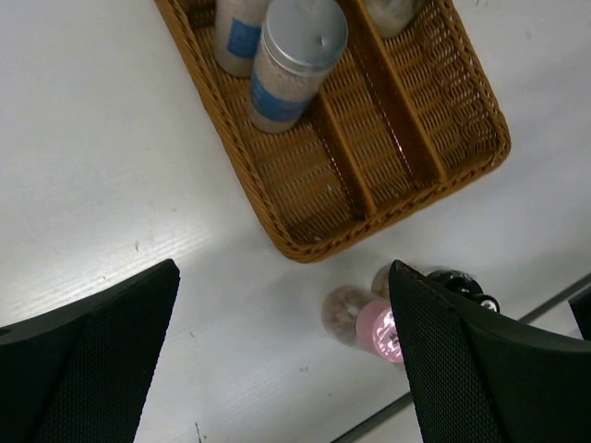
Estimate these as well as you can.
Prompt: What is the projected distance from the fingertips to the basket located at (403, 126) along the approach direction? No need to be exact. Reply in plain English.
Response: 25cm in the pointing direction.

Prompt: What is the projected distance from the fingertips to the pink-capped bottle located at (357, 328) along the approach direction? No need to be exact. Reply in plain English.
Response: 5cm in the pointing direction.

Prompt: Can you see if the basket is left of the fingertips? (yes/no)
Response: No.

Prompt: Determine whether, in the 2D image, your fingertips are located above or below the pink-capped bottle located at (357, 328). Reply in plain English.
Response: In the 2D image, the fingertips are above the pink-capped bottle located at (357, 328).

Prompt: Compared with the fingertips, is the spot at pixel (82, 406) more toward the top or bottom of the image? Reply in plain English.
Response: The spot at pixel (82, 406) is closer to the bottom edge than the fingertips.

